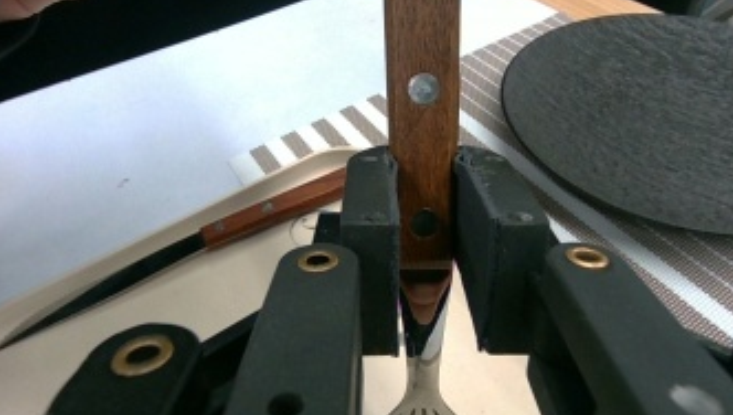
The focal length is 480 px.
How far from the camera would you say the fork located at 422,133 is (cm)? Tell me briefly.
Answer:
From where the picture was taken, the fork located at 422,133 is about 8.7 cm away.
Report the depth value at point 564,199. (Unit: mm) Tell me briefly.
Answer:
From the viewpoint of this photo, point 564,199 is 262 mm away.
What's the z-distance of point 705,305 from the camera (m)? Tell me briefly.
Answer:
The z-distance from the camera to point 705,305 is 0.212 m.
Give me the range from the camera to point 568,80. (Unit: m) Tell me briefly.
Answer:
Relative to the camera, point 568,80 sits at a depth of 0.312 m.
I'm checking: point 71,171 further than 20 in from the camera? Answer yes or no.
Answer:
no
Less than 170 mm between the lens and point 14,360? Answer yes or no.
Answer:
no
